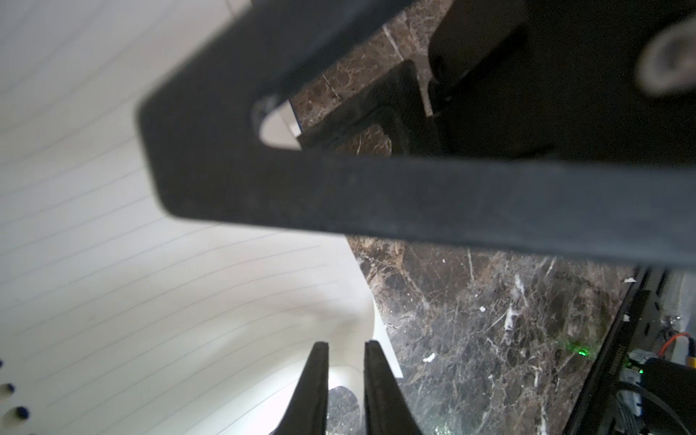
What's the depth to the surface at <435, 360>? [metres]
Roughly 0.164 metres.
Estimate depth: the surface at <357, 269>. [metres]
The camera is 0.149 metres from the surface at <357, 269>.
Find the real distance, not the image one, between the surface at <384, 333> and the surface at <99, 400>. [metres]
I get 0.135 metres.
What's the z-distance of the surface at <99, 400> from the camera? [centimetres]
That's 9.9 centimetres.
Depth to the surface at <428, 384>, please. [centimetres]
About 16.0 centimetres from the camera.
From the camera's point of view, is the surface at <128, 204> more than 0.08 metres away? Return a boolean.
true
